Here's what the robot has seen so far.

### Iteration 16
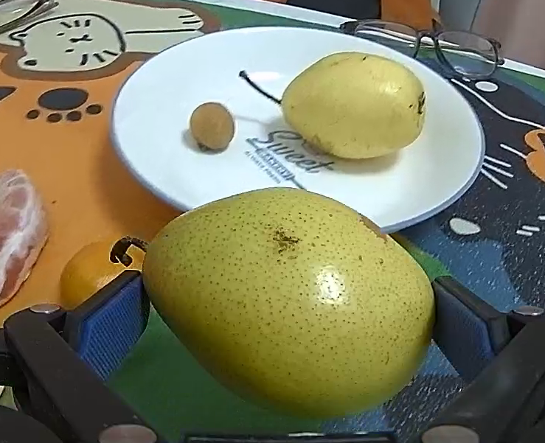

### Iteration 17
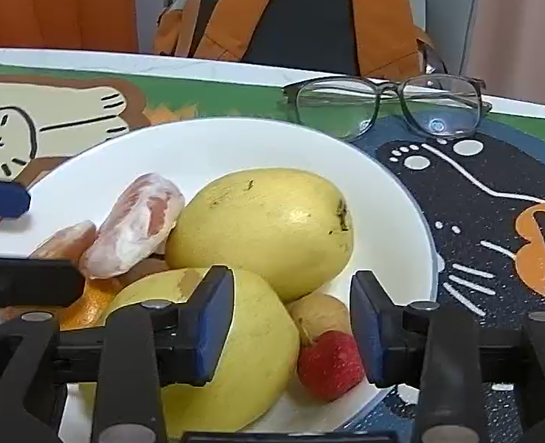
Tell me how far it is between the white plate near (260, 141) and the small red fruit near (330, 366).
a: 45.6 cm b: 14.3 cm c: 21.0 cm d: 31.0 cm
b: 14.3 cm
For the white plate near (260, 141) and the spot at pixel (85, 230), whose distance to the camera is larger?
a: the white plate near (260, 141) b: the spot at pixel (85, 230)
a: the white plate near (260, 141)
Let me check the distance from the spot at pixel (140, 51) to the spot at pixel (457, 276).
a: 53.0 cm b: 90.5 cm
b: 90.5 cm
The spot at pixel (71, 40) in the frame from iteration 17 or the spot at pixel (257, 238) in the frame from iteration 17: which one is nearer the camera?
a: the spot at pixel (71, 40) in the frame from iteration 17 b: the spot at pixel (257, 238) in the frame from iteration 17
b: the spot at pixel (257, 238) in the frame from iteration 17
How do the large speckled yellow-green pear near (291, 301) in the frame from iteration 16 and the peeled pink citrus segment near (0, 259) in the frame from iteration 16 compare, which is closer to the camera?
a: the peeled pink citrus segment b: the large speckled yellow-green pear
b: the large speckled yellow-green pear
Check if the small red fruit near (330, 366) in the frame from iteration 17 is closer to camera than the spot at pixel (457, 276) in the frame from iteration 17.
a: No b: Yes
b: Yes
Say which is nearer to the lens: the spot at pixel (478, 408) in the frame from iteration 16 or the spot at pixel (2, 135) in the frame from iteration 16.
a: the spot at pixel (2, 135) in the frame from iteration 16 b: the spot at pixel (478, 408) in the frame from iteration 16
b: the spot at pixel (478, 408) in the frame from iteration 16
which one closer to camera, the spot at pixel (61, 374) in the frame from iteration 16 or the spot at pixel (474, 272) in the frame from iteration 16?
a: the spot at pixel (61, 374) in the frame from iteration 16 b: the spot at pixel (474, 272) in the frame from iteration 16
a: the spot at pixel (61, 374) in the frame from iteration 16
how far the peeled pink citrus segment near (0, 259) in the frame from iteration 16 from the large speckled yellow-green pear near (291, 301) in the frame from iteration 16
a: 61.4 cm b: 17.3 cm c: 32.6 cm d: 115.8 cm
b: 17.3 cm
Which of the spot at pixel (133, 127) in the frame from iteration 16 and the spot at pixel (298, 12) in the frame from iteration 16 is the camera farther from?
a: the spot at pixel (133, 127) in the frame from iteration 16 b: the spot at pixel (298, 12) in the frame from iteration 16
b: the spot at pixel (298, 12) in the frame from iteration 16
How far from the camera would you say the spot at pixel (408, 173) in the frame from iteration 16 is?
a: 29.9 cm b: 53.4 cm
a: 29.9 cm
